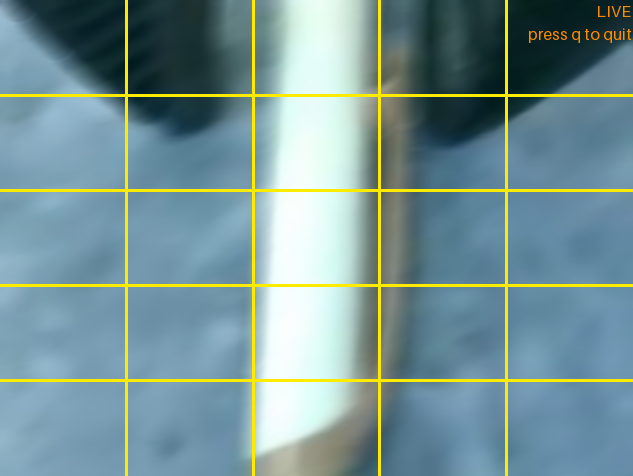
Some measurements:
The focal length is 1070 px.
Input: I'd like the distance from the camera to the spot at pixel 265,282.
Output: 11.4 centimetres.
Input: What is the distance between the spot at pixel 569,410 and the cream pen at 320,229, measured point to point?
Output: 3.2 centimetres.
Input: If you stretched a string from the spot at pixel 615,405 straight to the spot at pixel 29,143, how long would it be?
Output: 7.2 centimetres.
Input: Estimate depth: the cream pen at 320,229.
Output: 11.3 centimetres.
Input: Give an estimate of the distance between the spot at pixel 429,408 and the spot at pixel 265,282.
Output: 2.2 centimetres.
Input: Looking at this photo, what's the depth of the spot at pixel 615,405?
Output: 11.1 centimetres.
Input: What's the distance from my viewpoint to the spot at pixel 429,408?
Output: 11.2 centimetres.
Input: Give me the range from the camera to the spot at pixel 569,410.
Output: 11.1 centimetres.
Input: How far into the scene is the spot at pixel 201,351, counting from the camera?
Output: 11.5 centimetres.
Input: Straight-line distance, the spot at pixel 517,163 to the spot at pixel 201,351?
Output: 4.1 centimetres.
